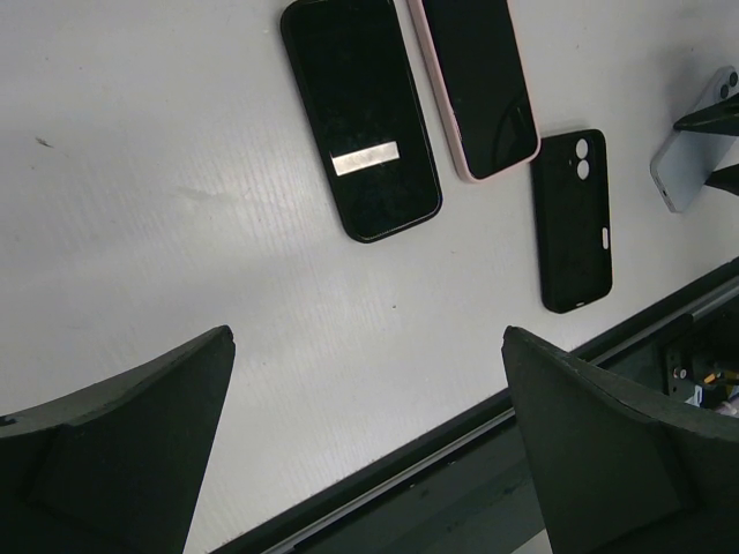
Query: ok so point column 519, row 517 and point column 307, row 81, which one is further away from the camera in this shot
Result: point column 519, row 517
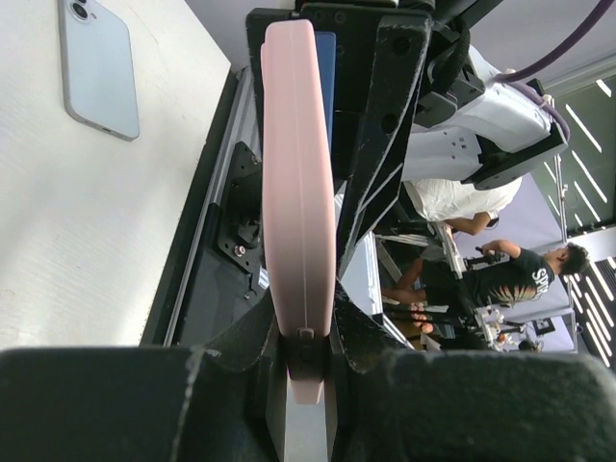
Query: ok so point column 78, row 307 and point column 92, row 178, which one is further away from the camera in this shot
Result: point column 92, row 178
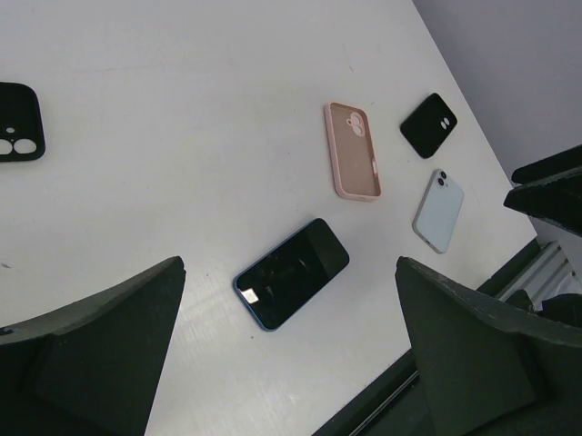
Query: ok so point column 183, row 200 and point column 542, row 90, which one is further away from the camera in this shot
Result: point column 542, row 90
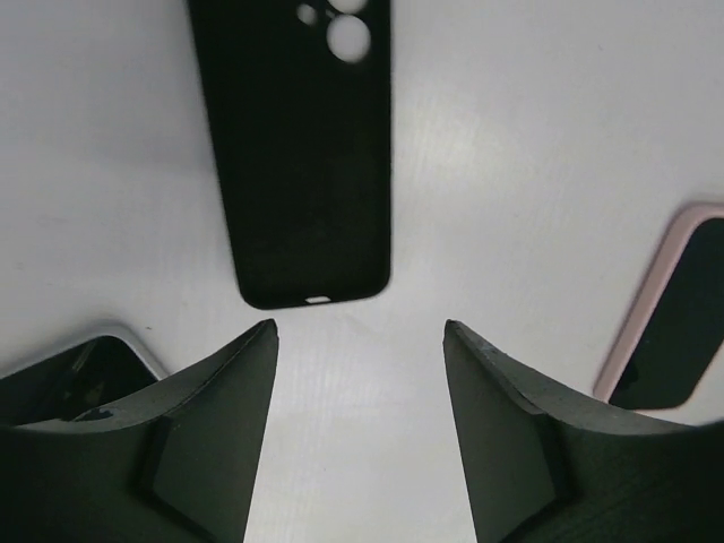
Query: ok so point column 652, row 278 and point column 511, row 206, which one is further away from the camera in this shot
Result: point column 652, row 278
